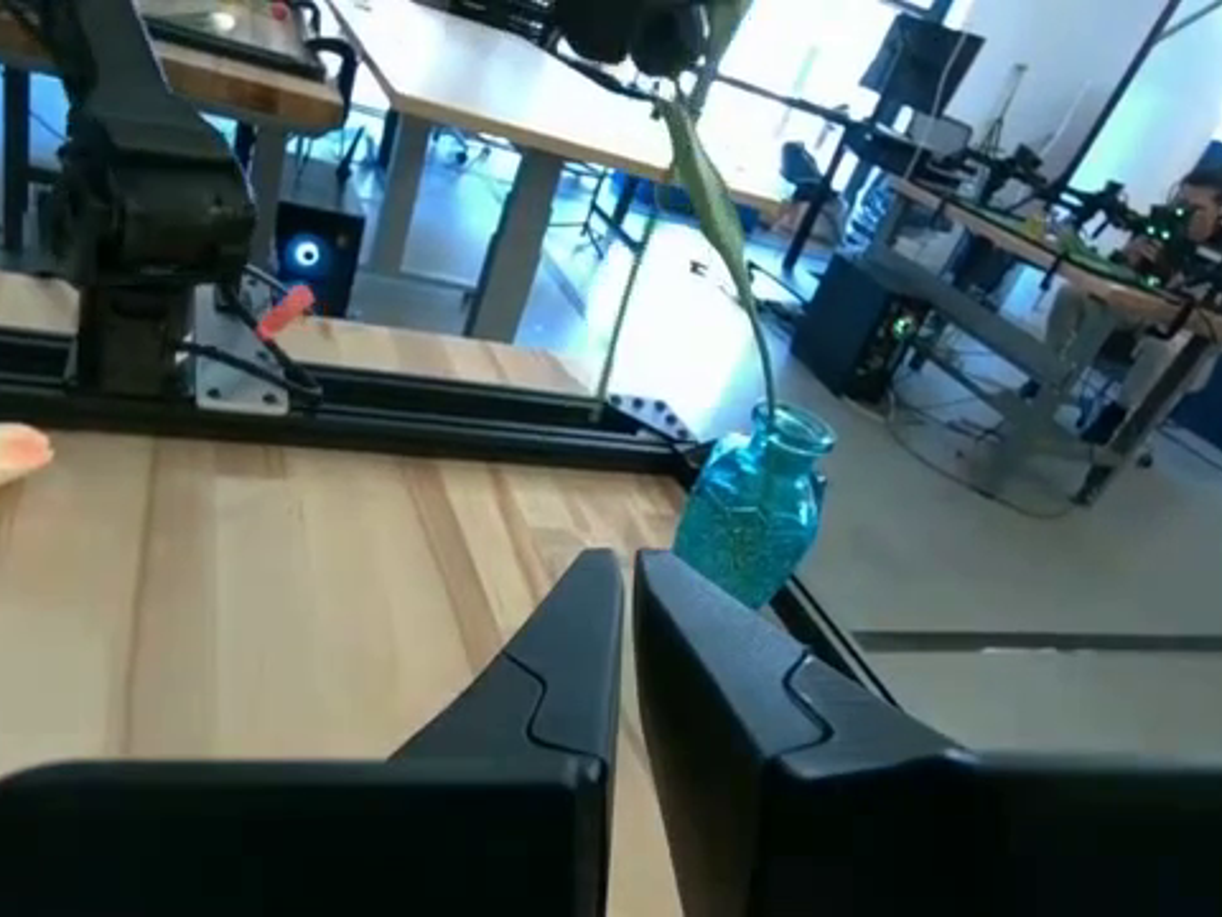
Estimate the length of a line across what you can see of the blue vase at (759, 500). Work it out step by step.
Physical size: about 6.8 cm
Opposite edges: (701, 467), (816, 532)
Apparent size = sqrt((816 - 701)^2 + (532 - 467)^2) = 132 px
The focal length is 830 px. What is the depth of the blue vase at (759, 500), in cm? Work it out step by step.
Depth = focal length * physical size / apparent size = 830 * 6.8 / 132 = 42.8 cm
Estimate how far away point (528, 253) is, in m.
1.66
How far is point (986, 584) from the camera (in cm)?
245.9
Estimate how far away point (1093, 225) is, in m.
3.55
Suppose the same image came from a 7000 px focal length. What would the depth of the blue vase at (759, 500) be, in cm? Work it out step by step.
Depth = focal length * physical size / apparent size = 7000 * 6.8 / 132 = 360.6 cm
